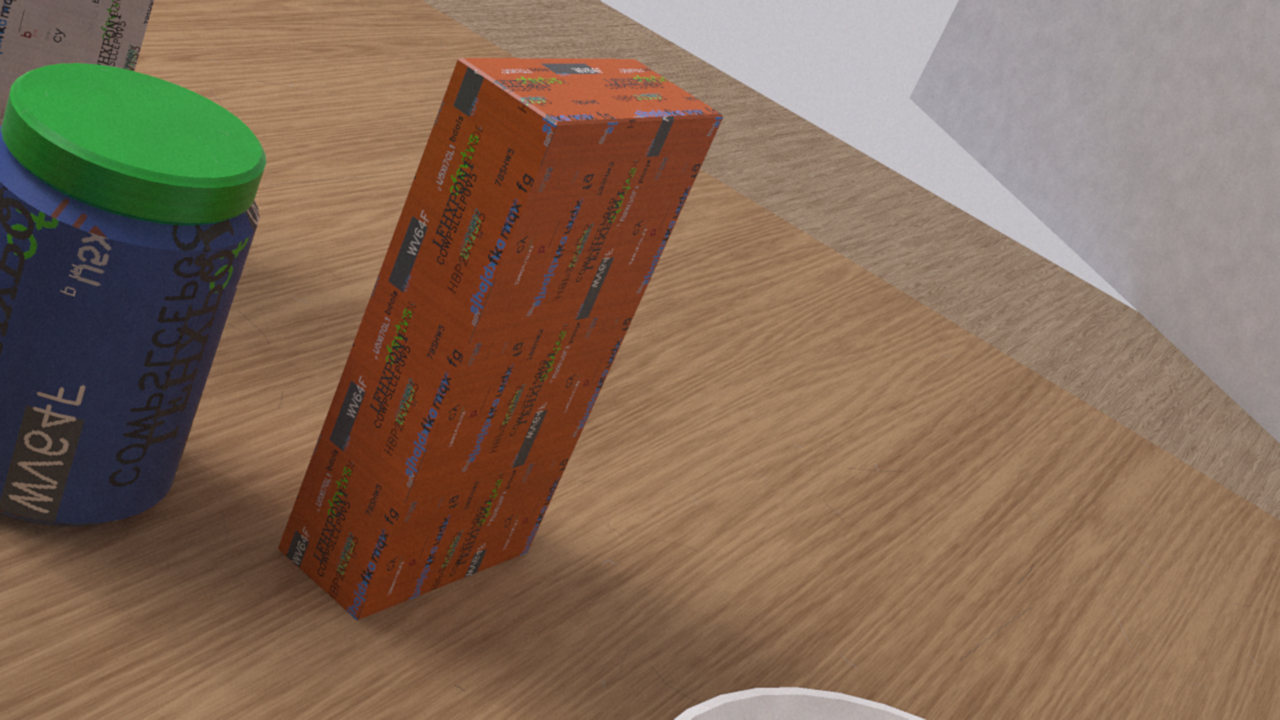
What depth would a depth sensor at the camera report for the surface at <244, 286> (cm)?
65.3 cm.

Checking: how far is the box at <493, 321> from my camera right now (cm)?
45.9 cm.

Can you tell how far the jar at <112, 283> is from the camera (cm)?
43.8 cm.

Is the surface at <362, 365> nearer the camera than the surface at <255, 308>, or is it the reverse?
The surface at <362, 365>.

200 cm: is the surface at <1132, 350> farther than that from the camera? (yes/no)
Yes.

In this picture, how far from the camera is the surface at <744, 254> (cm)?
91.4 cm.

Distance, the box at <493, 321> to the jar at <112, 283> (cm)?
10.4 cm.

